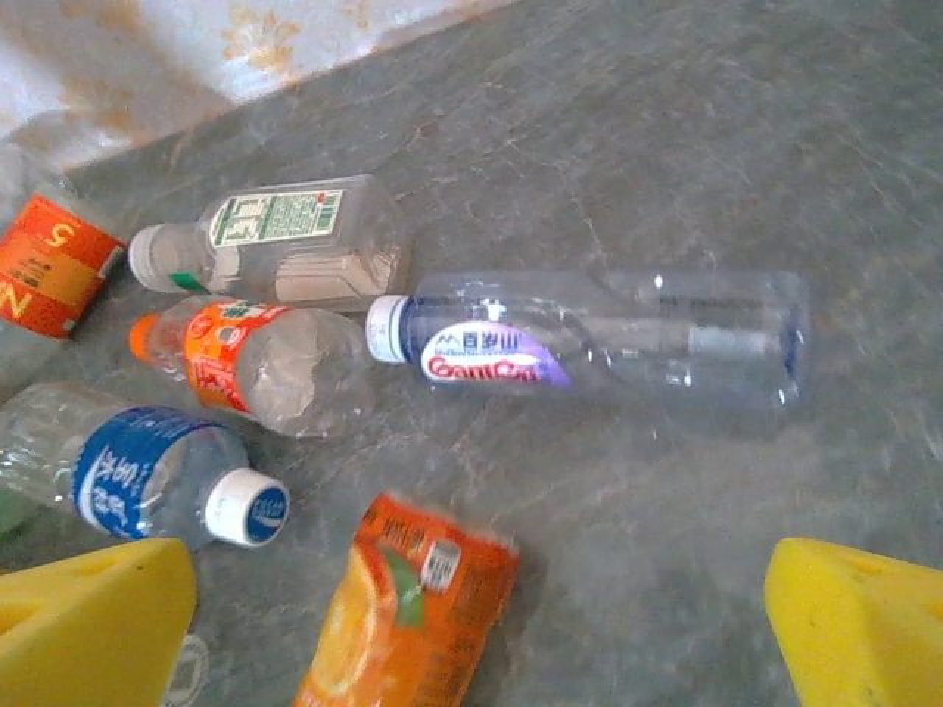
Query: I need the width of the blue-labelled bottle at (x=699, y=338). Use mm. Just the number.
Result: 49
